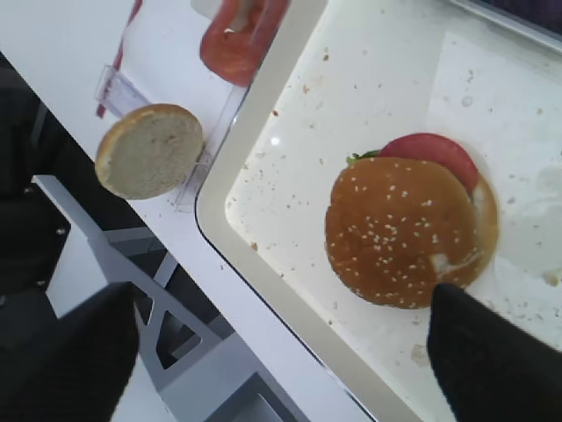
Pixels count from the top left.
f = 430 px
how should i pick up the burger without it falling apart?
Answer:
grip low and gently, keeping it level
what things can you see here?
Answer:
a stacked burger with a sesame bun, a separate piece of bun, some red food, a white tray-like surface and dark gripper fingers.
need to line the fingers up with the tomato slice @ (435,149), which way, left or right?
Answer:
Easy: right.
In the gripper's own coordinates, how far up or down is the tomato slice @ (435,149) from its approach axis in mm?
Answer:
Jog 14mm up.
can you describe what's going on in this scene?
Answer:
it looks like a food prep setup, with an assembled burger on a white surface that has crumbs scattered over it. another piece of bun and something red are off to the left side, past or near the raised rim. two dark, blurry gripper fingers reach in from the bottom corners.
